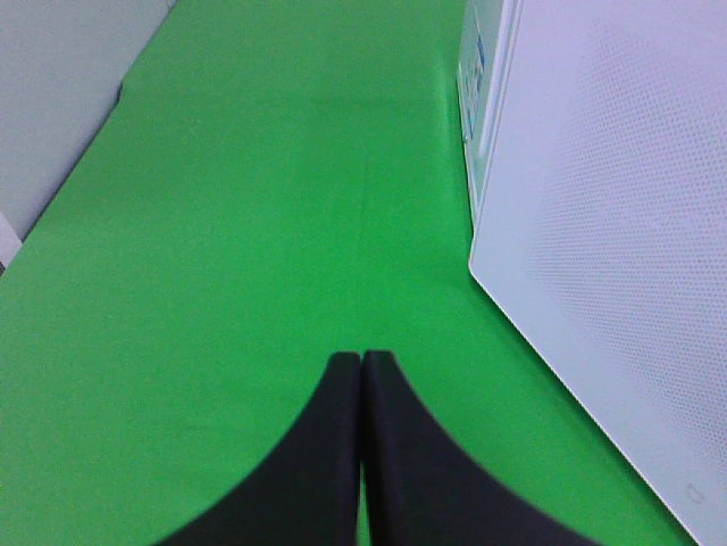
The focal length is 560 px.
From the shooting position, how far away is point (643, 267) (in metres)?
0.234

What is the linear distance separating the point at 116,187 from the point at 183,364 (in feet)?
0.686

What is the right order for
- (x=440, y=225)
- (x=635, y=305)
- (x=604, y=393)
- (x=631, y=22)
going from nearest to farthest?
(x=631, y=22) → (x=635, y=305) → (x=604, y=393) → (x=440, y=225)

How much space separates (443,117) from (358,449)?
0.481 meters

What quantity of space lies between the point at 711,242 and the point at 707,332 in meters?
0.038

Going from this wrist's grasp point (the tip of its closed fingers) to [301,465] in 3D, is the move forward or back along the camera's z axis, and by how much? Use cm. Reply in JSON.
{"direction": "back", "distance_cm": 4.5}

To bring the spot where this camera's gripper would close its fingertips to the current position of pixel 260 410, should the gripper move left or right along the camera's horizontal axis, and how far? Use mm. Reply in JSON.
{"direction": "left", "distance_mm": 60}

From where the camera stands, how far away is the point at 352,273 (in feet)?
1.336

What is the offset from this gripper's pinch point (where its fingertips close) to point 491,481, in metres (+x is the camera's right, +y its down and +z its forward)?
(0.017, -0.002, -0.048)

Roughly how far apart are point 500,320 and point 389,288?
0.258 ft

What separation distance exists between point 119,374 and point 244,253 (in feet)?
0.400

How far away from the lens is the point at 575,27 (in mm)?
223

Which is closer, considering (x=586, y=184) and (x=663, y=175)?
(x=663, y=175)

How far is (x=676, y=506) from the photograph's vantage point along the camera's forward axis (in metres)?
0.265

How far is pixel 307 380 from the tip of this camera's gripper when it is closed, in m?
0.233

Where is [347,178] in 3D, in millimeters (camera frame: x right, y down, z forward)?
(-12, -61, 486)

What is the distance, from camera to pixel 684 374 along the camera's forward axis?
23.3 cm

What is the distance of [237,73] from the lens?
625mm

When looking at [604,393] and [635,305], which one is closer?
[635,305]

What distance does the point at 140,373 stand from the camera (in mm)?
356

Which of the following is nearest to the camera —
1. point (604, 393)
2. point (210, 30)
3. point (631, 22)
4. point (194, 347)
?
point (631, 22)

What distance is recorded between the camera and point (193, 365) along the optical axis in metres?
0.358

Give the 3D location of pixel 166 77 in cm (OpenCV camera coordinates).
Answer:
(-21.6, -18.8, 62.5)

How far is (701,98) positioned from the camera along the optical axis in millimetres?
186

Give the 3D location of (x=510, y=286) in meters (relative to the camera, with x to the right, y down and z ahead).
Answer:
(0.088, 0.022, 0.332)

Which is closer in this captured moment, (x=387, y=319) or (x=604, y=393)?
(x=604, y=393)

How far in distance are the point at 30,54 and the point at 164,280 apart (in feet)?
0.815
